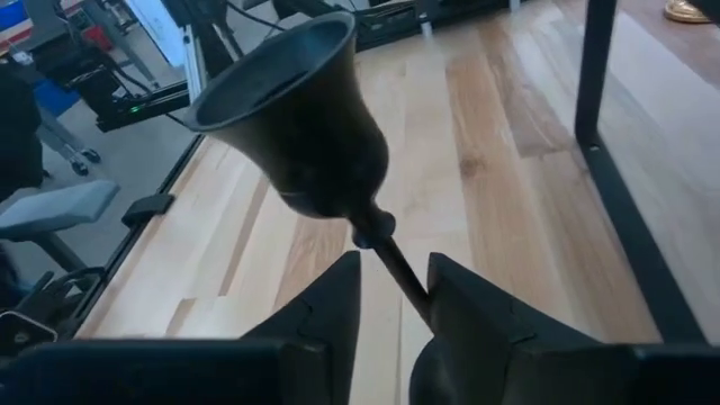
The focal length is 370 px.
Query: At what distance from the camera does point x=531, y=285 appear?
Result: 0.193 m or so.
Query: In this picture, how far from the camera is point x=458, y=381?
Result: I'd estimate 0.079 m.
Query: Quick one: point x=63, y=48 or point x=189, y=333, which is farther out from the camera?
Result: Point x=63, y=48, I'd say.
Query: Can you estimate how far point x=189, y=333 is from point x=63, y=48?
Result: Looks like 0.528 m.
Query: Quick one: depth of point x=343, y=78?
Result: About 0.072 m.
